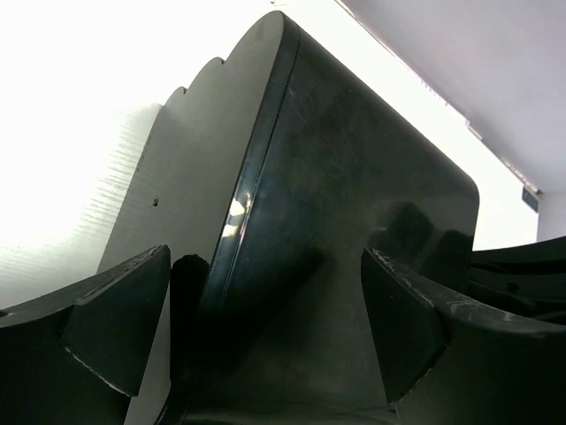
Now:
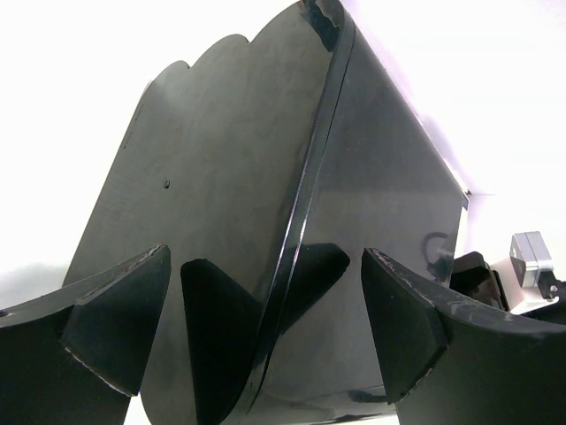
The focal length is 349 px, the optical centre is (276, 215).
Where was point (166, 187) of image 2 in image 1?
[155, 204]
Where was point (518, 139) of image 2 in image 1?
out of view
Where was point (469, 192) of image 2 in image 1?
[539, 192]
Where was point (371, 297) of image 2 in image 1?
on the gripper
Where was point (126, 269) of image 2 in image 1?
on the gripper
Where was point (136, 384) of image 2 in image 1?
on the gripper
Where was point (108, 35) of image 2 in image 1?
[121, 71]
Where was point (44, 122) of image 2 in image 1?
[67, 153]
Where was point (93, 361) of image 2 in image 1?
on the gripper
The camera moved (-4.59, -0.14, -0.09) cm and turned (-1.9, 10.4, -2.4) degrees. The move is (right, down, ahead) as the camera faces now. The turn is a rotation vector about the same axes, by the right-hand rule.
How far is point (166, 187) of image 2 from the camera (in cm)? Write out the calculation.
In image 1: (155, 204)
Lens distortion: small
Without the rotation = (155, 204) rotated by (1.9, -10.4, 2.4) degrees = (79, 184)
Disparity in x = 79 - 166 = -87 px
Pixels from centre = 79 - 276 = -197 px
Depth = (focal length * move right - pixels from centre * move ahead) / disparity = (349 * (-4.59) - (-197) * (-0.09)) / (-87) = (-1601.91 - 17.73) / (-87) = -1619.64 / (-87) = 18.6 cm
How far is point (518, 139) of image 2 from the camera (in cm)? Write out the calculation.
In image 1: out of view, so can't triangulate
Depth by eye ≈ 67.9 cm
